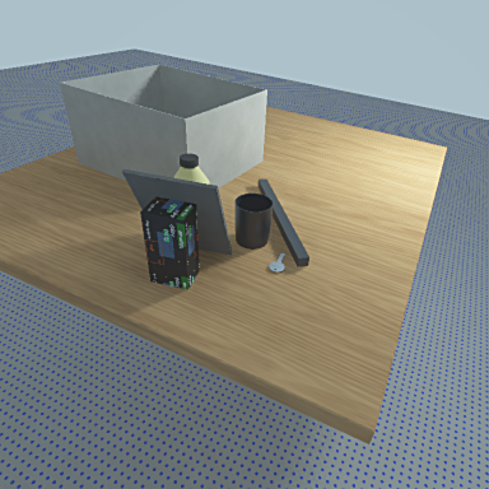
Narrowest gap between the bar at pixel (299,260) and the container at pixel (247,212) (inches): 1.1
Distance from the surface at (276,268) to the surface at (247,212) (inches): 4.2
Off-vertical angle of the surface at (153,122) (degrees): 0
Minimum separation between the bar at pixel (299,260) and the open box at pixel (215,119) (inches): 2.5
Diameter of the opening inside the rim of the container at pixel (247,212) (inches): 2.5
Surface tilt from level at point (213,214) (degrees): 66
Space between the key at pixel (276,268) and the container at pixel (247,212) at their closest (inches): 1.5
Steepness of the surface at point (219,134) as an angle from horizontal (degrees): 90
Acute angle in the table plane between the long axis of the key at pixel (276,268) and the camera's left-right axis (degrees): 78
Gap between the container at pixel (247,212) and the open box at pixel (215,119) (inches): 5.3
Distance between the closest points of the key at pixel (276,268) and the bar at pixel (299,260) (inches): 0.5
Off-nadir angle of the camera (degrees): 54
